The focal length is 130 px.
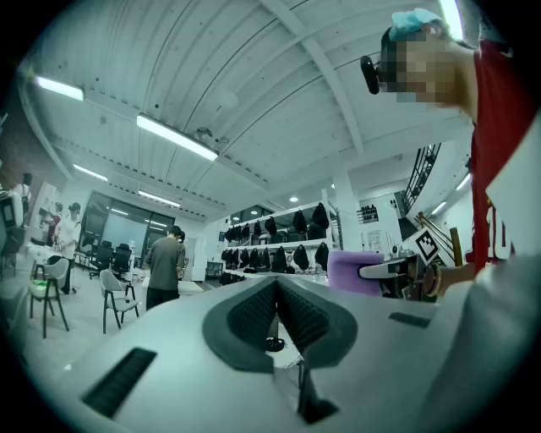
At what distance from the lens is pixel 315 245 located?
133.1cm

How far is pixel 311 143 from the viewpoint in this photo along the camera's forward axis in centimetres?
179.8

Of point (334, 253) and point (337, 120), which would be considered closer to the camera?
point (334, 253)

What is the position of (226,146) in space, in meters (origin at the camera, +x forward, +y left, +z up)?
(1.874, 0.757, 1.116)

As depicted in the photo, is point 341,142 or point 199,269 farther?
point 199,269

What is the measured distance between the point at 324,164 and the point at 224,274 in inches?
103.77

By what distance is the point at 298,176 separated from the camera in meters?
2.395

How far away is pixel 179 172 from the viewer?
243.9cm

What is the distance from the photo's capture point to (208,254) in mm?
4629

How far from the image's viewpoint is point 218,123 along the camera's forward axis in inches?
57.62

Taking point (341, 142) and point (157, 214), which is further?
point (157, 214)

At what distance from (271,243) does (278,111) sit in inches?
72.78

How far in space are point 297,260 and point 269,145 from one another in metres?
1.722

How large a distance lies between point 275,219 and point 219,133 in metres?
1.554

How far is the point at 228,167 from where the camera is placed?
2087mm

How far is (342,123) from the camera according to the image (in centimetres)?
141.3

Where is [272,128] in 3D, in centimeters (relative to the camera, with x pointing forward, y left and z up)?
(158.3, 1.0, 121.4)

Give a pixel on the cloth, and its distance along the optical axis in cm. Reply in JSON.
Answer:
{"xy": [355, 272], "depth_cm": 21.7}
